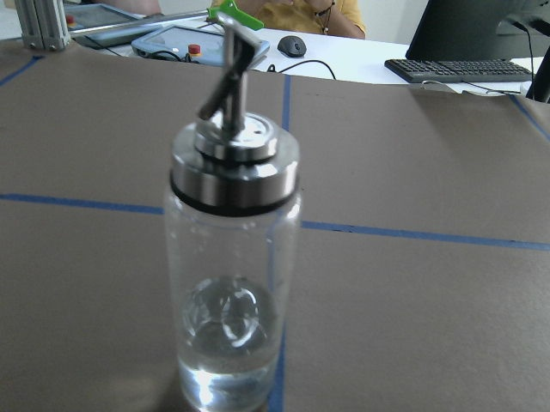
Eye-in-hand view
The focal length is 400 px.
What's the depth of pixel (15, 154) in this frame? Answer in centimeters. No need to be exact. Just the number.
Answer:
42
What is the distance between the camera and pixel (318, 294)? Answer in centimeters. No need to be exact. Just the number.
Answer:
31
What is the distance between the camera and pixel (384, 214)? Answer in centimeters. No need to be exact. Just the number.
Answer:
41
